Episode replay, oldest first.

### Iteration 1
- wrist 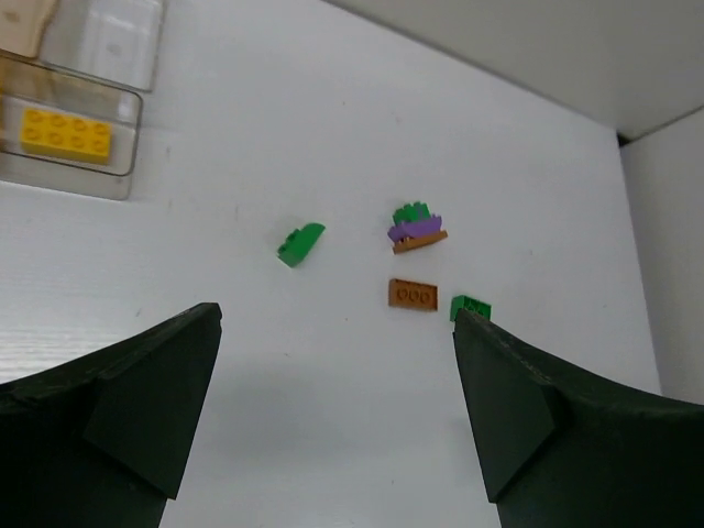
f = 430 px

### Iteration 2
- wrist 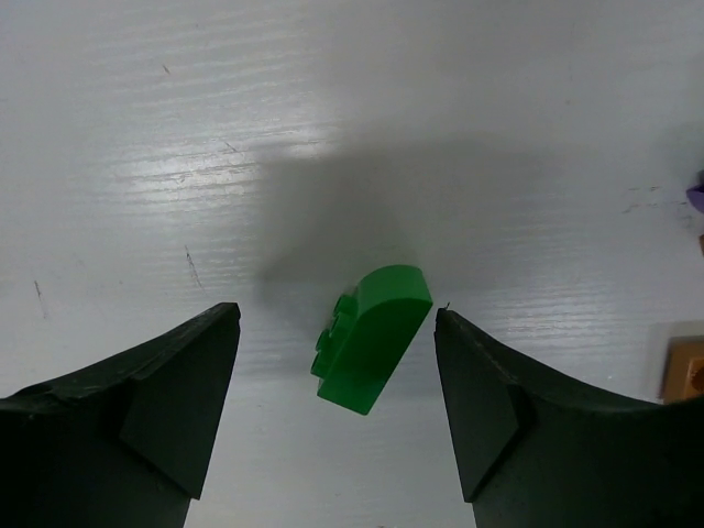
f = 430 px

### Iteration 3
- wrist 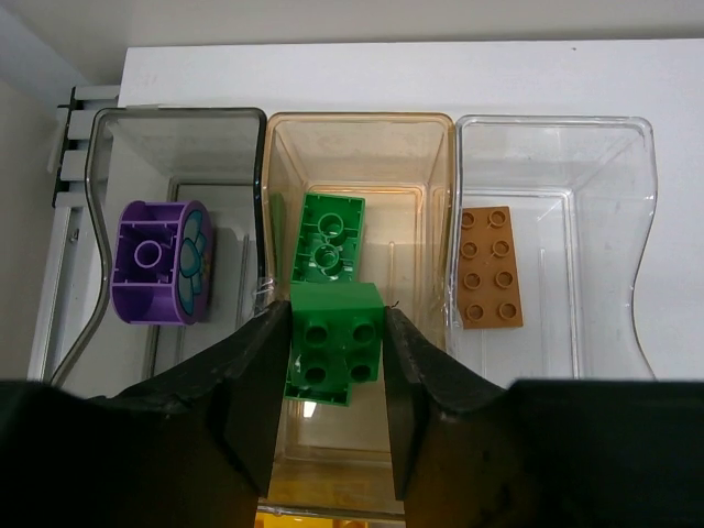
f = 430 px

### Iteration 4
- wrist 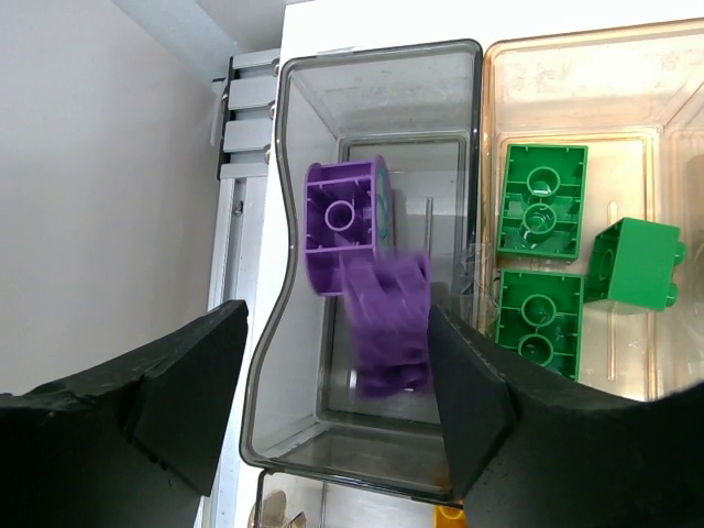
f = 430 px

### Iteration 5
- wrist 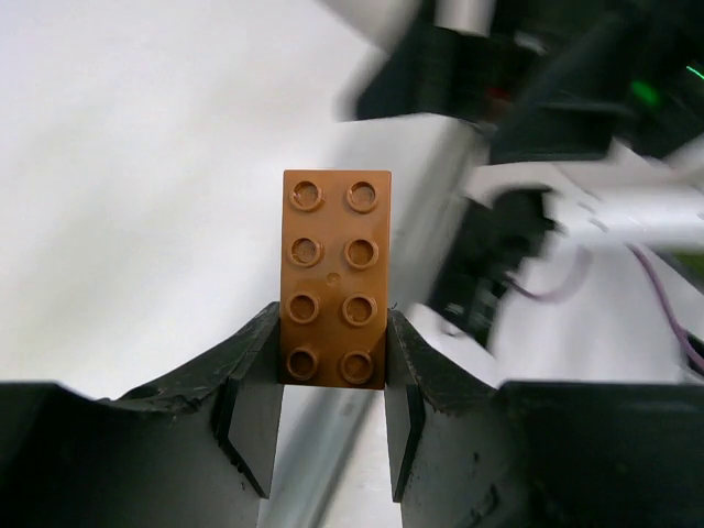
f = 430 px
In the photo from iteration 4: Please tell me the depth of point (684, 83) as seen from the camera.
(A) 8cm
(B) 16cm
B
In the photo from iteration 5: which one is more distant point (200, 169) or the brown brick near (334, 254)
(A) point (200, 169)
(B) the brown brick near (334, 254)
A
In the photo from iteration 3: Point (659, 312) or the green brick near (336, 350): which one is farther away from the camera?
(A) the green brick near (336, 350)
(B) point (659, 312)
B
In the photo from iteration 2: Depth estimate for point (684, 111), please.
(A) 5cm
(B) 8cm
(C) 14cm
C
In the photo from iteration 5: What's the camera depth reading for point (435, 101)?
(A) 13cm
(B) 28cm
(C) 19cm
B
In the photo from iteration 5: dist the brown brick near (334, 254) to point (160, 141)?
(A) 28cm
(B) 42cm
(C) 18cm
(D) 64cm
B
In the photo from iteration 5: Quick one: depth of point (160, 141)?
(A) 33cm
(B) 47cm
B
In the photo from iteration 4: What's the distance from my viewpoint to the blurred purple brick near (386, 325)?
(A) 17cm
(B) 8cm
A
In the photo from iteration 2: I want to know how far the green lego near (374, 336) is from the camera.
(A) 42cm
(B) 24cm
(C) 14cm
C
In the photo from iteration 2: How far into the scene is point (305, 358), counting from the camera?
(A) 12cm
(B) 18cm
B
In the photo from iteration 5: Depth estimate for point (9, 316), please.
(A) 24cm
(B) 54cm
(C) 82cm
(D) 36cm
D
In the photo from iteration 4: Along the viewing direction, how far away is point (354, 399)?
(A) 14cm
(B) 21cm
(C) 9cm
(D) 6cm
B
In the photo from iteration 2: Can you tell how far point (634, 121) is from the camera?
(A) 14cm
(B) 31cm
A
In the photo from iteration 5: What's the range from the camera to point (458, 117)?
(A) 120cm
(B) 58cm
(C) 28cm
C
